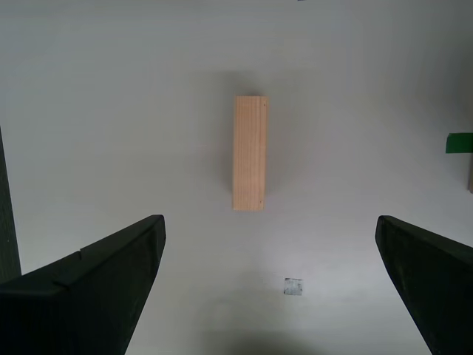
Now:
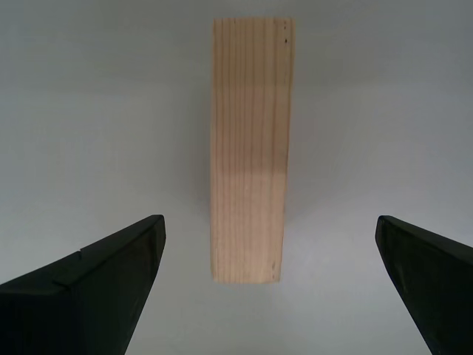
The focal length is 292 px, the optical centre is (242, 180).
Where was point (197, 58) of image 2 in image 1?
[224, 107]
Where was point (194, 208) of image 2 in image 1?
[220, 184]
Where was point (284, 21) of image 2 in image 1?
[263, 97]
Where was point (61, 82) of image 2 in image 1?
[154, 118]
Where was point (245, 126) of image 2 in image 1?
[248, 138]
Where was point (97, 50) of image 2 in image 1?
[173, 102]
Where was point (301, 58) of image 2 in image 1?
[275, 107]
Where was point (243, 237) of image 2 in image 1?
[247, 187]
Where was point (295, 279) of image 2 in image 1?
[275, 224]
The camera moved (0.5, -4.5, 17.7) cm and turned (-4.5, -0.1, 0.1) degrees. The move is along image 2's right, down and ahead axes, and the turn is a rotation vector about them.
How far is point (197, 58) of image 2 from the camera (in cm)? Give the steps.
Match in image 1: (224, 107)
Lens distortion: small
Corrected for the turn = (224, 107) rotated by (4.5, 0.1, -0.1) degrees = (224, 82)
Shift in x = 224 − 197 = 27 px
Pixels from centre = 224 − 242 = -18 px
Depth = (focal length × move right − pixels from centre × move ahead) ÷ shift = (292 × 0.5 − (-18) × 17.7) ÷ 27 = (146 − (-318.6)) ÷ 27 = 464.6 ÷ 27 = 17.2 cm
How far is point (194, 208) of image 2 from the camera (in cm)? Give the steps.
Match in image 1: (220, 184)
Lens distortion: small
Corrected for the turn = (220, 184) rotated by (4.5, 0.1, -0.1) degrees = (220, 161)
Shift in y = 161 − 208 = -47 px
Pixels from centre = 161 − 180 = -19 px
Depth = (focal length × move down − pixels from centre × move ahead) ÷ shift = (292 × (-4.5) − (-19) × 17.7) ÷ (-47) = (-1314 − (-336.3)) ÷ (-47) = -977.7 ÷ (-47) = 20.8 cm
